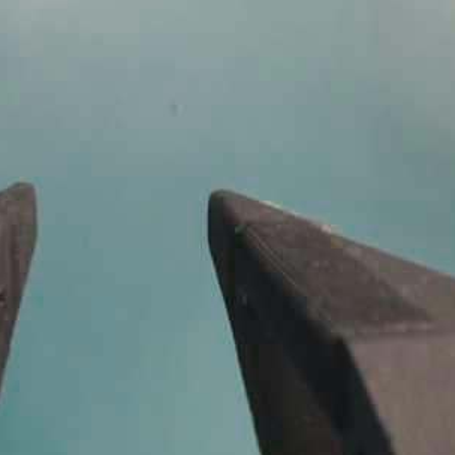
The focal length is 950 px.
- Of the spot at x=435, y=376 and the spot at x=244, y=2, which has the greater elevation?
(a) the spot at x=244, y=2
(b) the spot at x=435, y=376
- b
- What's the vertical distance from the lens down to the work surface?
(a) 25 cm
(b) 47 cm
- a
